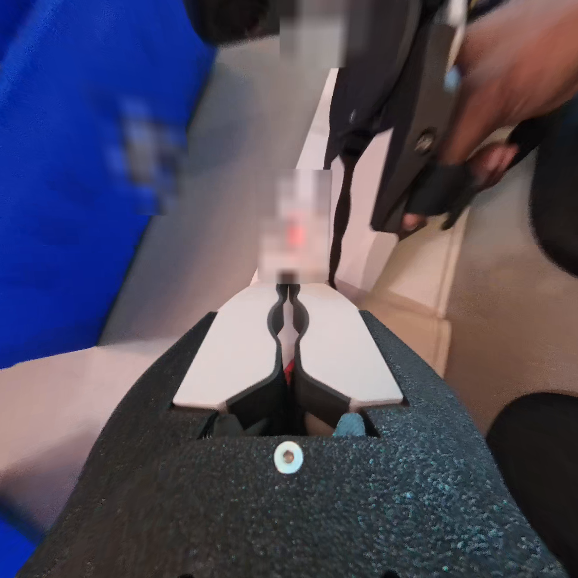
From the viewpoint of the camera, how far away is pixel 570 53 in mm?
92

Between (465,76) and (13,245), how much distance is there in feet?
0.666

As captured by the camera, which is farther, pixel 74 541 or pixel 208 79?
pixel 208 79

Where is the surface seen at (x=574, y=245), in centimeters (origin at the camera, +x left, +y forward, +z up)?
(-17.6, 14.9, 2.7)

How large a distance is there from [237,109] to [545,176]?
228mm

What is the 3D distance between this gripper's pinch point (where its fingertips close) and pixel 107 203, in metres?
0.113

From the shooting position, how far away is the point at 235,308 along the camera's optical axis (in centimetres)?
9.8

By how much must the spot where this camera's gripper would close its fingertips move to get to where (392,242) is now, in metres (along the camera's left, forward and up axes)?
(-0.051, -0.026, 0.014)

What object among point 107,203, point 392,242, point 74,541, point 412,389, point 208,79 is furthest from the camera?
point 208,79

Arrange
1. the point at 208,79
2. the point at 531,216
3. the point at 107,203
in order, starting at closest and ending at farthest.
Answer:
the point at 107,203
the point at 531,216
the point at 208,79

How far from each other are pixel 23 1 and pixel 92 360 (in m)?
0.312

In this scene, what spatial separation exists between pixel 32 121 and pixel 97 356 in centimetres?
13.5

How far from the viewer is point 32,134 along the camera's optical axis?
95mm

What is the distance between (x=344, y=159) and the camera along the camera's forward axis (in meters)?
0.142

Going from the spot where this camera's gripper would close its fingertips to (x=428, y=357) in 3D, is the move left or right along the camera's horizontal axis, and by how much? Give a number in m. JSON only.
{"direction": "right", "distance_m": 0.088}

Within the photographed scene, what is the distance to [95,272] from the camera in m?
0.147

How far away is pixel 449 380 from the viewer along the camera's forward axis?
150mm

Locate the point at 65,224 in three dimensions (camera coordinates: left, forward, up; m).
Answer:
(0.111, 0.120, 0.032)

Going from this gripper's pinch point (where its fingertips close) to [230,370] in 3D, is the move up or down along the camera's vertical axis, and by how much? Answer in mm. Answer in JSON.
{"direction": "down", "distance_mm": 33}

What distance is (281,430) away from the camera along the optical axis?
0.148 metres

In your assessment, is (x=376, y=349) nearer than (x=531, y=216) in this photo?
Yes

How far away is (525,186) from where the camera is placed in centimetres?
17.0

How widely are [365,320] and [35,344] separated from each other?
0.535 ft

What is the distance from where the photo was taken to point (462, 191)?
115 millimetres

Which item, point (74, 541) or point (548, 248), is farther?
point (548, 248)

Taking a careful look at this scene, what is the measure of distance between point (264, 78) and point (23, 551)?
0.348m

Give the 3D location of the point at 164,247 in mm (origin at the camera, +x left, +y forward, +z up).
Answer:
(91, 178, 31)
